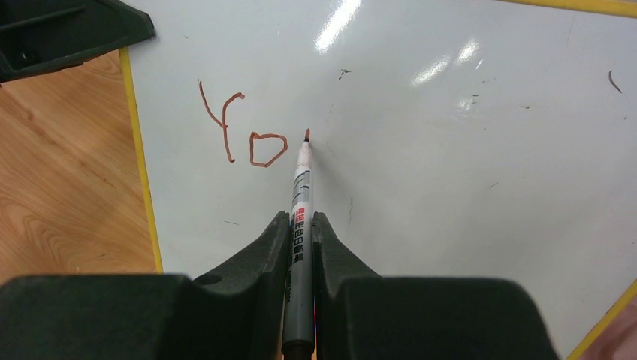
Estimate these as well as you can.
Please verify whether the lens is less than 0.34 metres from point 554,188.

yes

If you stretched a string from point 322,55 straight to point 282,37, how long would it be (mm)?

around 24 millimetres

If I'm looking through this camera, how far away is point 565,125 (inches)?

around 6.6 inches

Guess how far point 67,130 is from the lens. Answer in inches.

around 15.9 inches

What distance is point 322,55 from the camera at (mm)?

around 167 millimetres

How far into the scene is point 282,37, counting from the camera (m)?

around 0.170 metres

